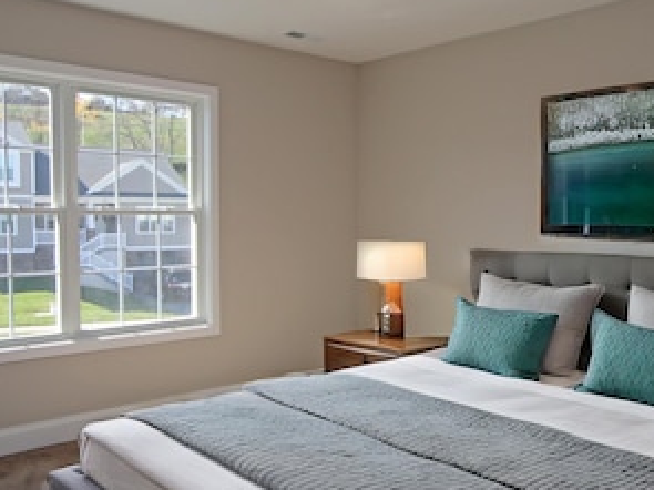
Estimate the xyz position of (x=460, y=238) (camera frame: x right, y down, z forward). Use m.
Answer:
(0.87, -0.04, 4.69)

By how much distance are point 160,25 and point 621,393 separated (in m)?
3.31

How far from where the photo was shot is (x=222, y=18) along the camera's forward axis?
4286 mm

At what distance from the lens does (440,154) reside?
15.8 ft

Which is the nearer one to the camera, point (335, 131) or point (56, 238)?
point (56, 238)

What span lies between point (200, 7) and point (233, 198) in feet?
4.14

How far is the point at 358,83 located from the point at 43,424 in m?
3.21

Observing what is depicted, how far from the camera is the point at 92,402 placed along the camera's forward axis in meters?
4.27

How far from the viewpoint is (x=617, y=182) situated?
382 centimetres

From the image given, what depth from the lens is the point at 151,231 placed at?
4576 mm

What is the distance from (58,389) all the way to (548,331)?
8.94ft

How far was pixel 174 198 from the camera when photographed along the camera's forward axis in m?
4.68

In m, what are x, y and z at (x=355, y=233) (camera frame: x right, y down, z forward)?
(0.22, -0.08, 5.52)

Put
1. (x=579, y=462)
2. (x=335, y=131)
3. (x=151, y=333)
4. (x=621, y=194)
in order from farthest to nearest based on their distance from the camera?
(x=335, y=131) → (x=151, y=333) → (x=621, y=194) → (x=579, y=462)

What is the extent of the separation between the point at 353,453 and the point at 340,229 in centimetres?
326

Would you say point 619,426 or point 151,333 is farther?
point 151,333

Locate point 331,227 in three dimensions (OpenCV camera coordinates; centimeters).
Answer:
(4, -13, 536)

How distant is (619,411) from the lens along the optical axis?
9.05 feet

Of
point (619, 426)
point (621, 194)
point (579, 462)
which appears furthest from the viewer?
point (621, 194)

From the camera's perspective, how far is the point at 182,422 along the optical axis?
2.57 meters

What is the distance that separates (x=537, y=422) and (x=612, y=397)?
1.73 feet

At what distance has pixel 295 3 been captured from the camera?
3952 mm

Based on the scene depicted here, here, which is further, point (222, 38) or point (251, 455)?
point (222, 38)
